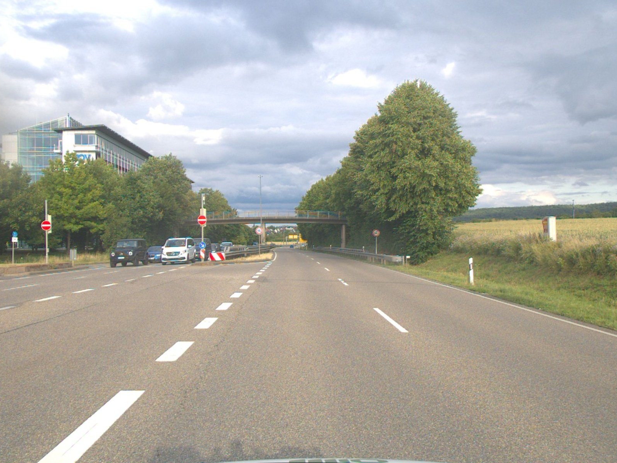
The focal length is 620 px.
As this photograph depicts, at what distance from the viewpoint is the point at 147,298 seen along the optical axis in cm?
1697

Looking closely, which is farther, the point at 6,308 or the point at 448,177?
the point at 448,177

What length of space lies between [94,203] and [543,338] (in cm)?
7168

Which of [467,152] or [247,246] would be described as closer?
[467,152]

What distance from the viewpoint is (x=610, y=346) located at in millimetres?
9548

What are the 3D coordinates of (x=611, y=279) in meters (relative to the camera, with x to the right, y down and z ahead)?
(9.75, 1.47, 20.11)

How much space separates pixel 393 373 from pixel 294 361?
4.35 feet

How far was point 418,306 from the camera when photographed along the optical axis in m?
15.2

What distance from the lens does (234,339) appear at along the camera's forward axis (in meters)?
10.0

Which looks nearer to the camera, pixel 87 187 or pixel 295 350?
pixel 295 350

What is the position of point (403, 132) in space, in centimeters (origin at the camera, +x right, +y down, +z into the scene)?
(692, -683, 4517)

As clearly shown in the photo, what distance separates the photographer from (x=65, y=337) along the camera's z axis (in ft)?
33.0

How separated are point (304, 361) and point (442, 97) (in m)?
45.8

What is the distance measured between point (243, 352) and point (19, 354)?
10.2 ft

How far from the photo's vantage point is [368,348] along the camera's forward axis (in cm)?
909

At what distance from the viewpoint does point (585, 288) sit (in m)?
20.9

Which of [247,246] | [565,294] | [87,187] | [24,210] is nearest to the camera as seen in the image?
[565,294]

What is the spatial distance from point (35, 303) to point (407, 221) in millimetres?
33667

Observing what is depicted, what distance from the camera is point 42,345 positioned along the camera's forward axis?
935cm

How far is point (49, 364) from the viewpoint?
787 centimetres

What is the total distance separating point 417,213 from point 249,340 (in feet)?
124

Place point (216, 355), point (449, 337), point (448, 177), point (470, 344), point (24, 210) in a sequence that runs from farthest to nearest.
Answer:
point (24, 210) > point (448, 177) > point (449, 337) > point (470, 344) > point (216, 355)

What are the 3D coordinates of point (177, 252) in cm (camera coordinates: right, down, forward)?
(-954, 144, 4524)
